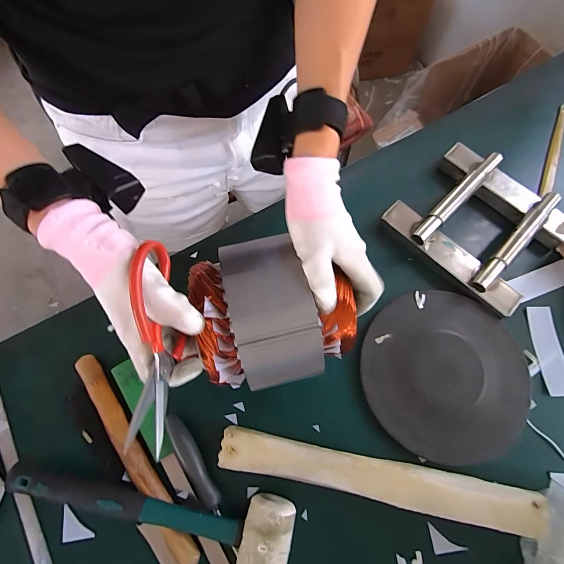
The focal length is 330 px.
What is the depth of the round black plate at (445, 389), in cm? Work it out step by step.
Edges: (446, 291), (446, 466)
True size ≈ 21.0 cm
Apparent size = 466 − 291 = 175 px
Distance from the camera = focal length × true size ÷ apparent size = 330 × 21.0 ÷ 175 = 39.6 cm
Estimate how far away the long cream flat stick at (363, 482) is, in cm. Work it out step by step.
Edges: (219, 444), (545, 517)
True size ≈ 34.3 cm
Apparent size = √((545 − 219)² + (517 − 444)²) = 334 px
Distance from the camera = focal length × true size ÷ apparent size = 330 × 34.3 ÷ 334 = 33.9 cm
